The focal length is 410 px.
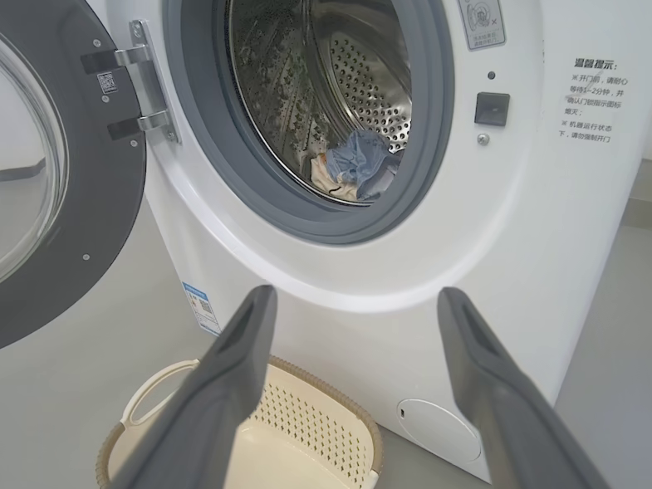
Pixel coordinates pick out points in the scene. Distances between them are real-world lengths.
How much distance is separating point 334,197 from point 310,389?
251 millimetres

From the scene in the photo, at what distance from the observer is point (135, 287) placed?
94.6 centimetres

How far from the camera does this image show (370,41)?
690 mm

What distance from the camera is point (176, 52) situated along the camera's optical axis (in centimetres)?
45.5

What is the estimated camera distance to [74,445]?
607 millimetres

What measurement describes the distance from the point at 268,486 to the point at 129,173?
1.453 ft

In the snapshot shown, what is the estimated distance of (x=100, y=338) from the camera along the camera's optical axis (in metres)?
0.814

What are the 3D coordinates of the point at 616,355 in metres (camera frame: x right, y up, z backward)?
(0.479, -0.183, -0.636)

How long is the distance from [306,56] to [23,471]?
793 millimetres

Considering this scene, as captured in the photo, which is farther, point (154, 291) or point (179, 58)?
point (154, 291)

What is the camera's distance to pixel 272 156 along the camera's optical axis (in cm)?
56.3

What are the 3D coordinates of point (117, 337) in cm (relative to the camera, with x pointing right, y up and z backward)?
(-41.4, -18.5, -81.2)

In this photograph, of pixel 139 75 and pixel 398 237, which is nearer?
pixel 398 237

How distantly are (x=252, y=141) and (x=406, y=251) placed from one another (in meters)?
0.273

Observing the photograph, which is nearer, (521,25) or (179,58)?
(521,25)

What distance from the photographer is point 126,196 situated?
521 mm

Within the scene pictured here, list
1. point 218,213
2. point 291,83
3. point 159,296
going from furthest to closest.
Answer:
point 159,296 > point 291,83 > point 218,213

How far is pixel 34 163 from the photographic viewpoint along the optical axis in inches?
17.68

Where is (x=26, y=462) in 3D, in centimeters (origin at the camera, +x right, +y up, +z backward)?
(-44.2, -32.1, -58.7)

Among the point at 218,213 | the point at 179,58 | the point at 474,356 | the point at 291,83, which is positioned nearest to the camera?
the point at 474,356

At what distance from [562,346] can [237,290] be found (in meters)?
0.428

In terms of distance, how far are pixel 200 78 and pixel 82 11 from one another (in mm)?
126

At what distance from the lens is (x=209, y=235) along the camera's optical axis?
56.8cm
